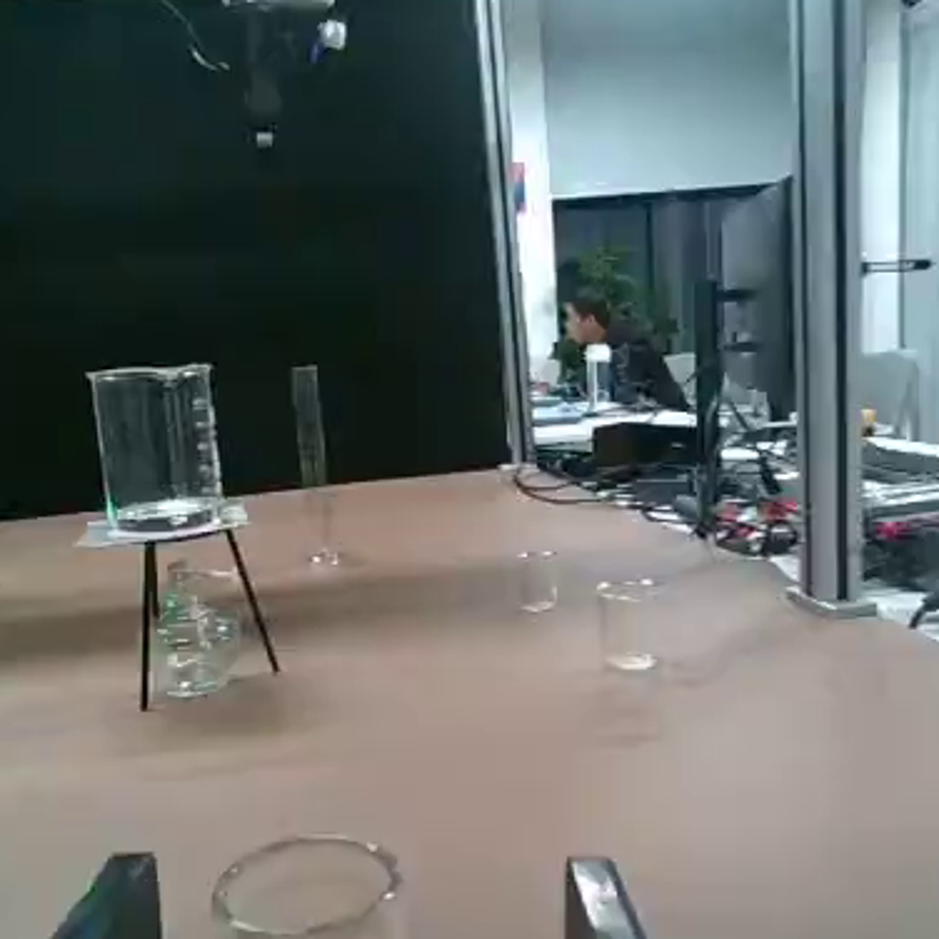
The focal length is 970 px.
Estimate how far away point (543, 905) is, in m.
0.426
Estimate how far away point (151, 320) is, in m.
1.812
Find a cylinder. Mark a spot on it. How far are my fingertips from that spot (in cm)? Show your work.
Where the fingertips would meet: pixel (367, 884), depth ≈ 15.6 cm
Cylinder: pixel (153, 410), depth ≈ 71.2 cm
Forward = object depth - fingertip depth = 71.2 - 15.6 = 55.6 cm
Right of the fingertips ≈ -18.8 cm
Down from the fingertips ≈ -15.4 cm
Straight-line distance = √(forward² + right² + down²) = √(55.6² + (-18.8)² + (-15.4)²) = 60.7 cm
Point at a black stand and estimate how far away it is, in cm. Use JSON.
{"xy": [153, 610], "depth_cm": 75.1}
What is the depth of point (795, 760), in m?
0.545
